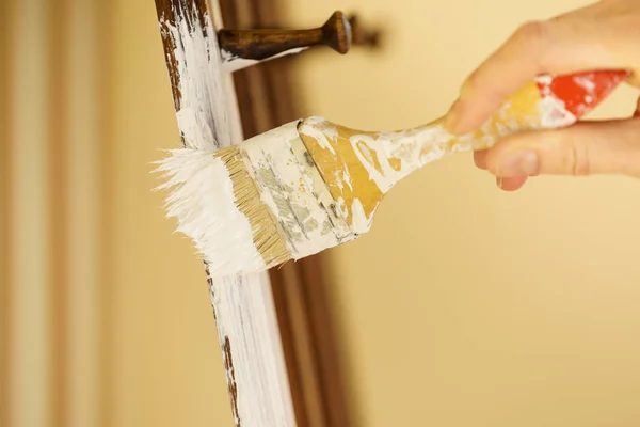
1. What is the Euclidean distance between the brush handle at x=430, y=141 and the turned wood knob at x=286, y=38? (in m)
0.116 m
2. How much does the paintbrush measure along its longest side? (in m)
0.188 m
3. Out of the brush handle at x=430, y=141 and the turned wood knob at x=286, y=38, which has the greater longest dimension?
The brush handle
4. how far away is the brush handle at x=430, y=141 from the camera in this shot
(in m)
0.309 m
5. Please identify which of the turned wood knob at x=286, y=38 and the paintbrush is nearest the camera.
The paintbrush
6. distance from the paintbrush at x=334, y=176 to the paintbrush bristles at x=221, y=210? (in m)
0.047 m
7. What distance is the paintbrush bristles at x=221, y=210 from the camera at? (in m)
0.314 m
